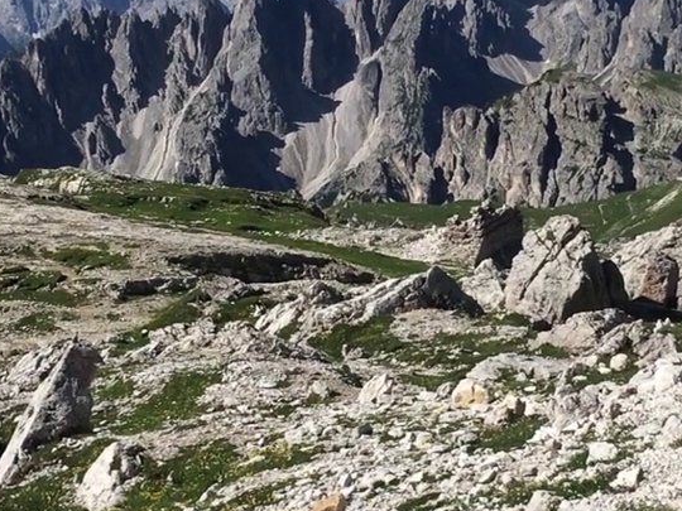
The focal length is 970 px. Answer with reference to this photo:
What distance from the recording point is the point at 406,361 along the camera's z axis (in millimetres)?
44882

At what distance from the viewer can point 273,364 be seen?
139 ft

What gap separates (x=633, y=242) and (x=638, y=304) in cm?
1066

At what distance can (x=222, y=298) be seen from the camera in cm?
6847

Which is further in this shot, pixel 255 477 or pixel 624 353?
pixel 624 353

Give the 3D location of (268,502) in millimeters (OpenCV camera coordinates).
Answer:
(-1954, 6806, 27125)

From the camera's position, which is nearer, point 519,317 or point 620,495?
point 620,495

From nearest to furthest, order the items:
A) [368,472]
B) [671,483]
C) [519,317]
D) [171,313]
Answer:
1. [671,483]
2. [368,472]
3. [519,317]
4. [171,313]

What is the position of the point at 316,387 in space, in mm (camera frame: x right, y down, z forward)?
(-917, 5219, 38531)

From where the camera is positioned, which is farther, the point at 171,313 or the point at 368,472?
the point at 171,313

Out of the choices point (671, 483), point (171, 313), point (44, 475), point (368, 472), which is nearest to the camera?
point (671, 483)

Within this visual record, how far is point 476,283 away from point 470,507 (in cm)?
4069

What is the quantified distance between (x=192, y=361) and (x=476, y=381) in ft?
52.5

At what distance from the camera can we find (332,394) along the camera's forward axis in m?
37.8

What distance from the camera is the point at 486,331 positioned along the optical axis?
47.1 m

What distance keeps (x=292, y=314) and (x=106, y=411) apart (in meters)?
17.0

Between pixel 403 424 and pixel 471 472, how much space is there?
6.38 metres

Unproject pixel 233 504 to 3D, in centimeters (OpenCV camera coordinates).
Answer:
(-297, 695, 2764)

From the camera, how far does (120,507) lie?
29.3 metres

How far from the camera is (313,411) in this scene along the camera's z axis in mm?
35476

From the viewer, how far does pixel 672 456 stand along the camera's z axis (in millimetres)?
23790

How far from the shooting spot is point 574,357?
40.9 m

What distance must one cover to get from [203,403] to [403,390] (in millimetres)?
8118
